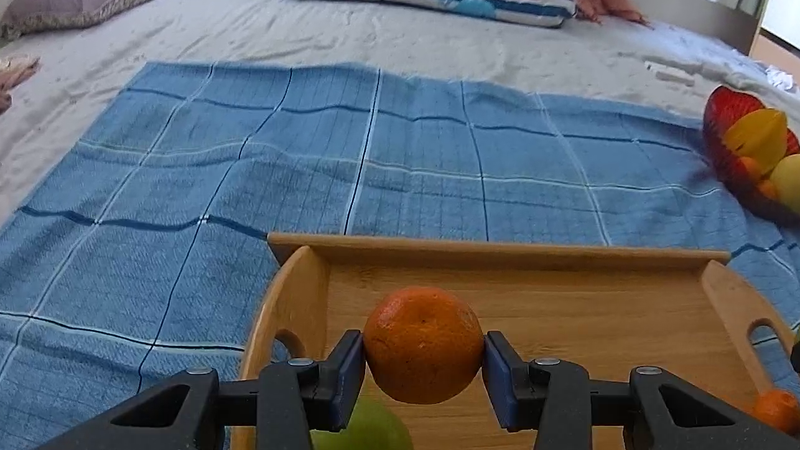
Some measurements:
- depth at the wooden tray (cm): 30.7
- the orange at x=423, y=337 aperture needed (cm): 3.5
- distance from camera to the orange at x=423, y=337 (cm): 13.0
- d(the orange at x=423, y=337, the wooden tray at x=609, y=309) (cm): 22.2
